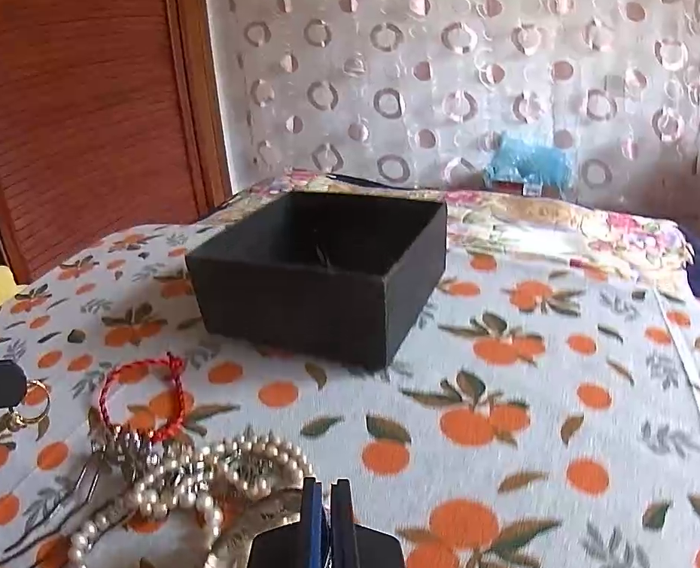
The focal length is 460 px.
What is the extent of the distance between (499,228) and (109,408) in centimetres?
114.6

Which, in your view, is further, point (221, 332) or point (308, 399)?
point (221, 332)

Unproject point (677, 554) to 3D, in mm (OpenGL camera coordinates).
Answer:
(139, -100, -130)

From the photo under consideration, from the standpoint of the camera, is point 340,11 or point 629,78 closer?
point 629,78

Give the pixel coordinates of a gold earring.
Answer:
[28, 408]

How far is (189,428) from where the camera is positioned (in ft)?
0.709

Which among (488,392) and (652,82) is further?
(652,82)

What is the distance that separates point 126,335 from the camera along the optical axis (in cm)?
30.0

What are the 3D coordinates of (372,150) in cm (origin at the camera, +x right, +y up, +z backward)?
(10.9, 64.7, -216.5)

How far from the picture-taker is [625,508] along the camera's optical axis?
0.155 m

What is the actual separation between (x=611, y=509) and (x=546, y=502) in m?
0.031

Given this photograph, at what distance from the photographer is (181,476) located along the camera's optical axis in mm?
171

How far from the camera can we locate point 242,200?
142.4cm

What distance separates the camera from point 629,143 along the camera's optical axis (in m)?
1.699

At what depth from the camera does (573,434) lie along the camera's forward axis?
0.196m

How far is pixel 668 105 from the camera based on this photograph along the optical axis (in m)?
1.544

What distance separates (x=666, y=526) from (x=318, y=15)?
226.7 cm

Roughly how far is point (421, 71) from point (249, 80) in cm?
85.2
